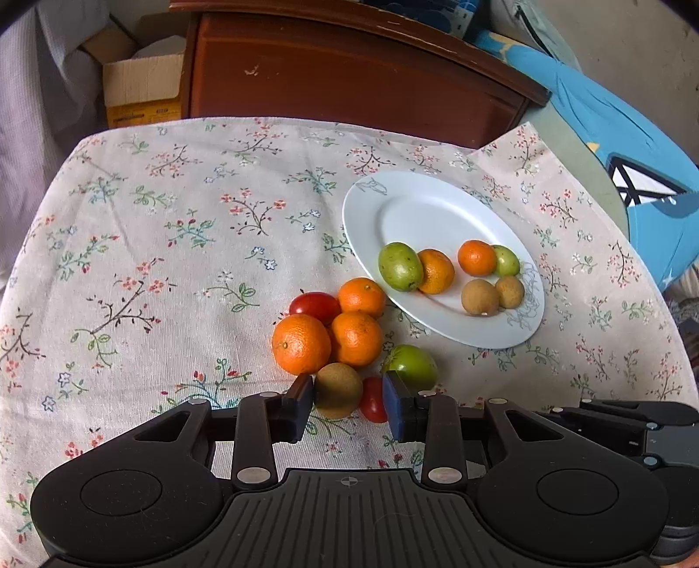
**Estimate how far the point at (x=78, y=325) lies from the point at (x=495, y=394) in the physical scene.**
around 11.1 inches

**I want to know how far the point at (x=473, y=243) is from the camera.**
around 10.1 inches

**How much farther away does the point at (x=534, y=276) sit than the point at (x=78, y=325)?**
around 5.6 inches

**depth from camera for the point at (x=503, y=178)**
around 16.6 inches

